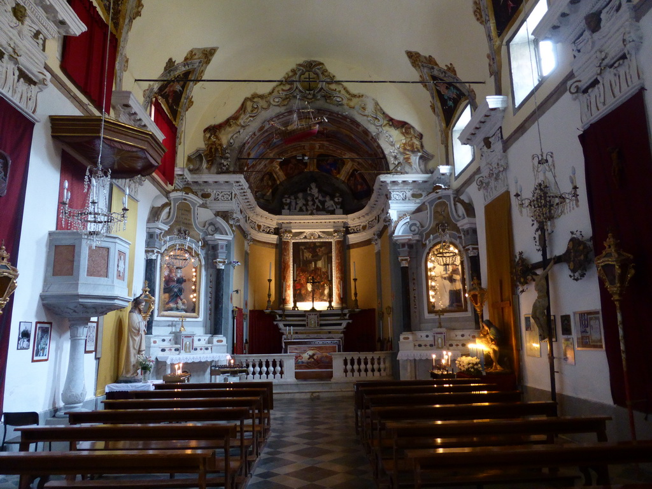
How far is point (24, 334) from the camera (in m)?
6.64
